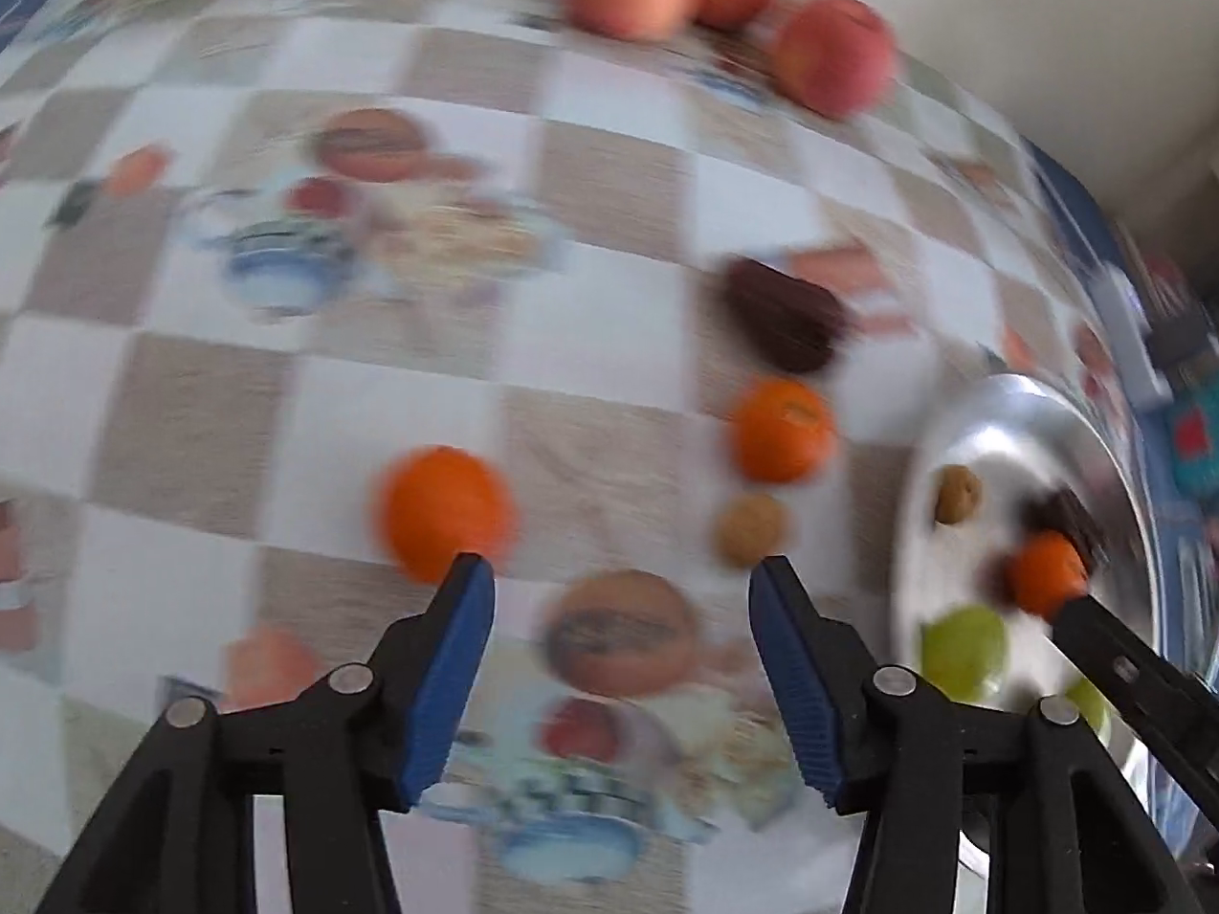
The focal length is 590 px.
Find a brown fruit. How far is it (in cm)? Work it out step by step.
Pixel: (750, 527)
Opposite edges: (713, 547), (786, 508)
Apparent size = √((786 − 713)² + (547 − 508)²) = 83 px
Physical size ≈ 2.6 cm
Distance from the camera = focal length × physical size ÷ apparent size = 590 × 2.6 ÷ 83 = 18.5 cm
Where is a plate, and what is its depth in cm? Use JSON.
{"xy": [1004, 422], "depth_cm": 23.5}
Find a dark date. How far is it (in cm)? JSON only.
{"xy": [784, 317], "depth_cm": 20.0}
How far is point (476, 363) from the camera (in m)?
0.184
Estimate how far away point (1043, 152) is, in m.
0.454
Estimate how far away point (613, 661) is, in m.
0.162
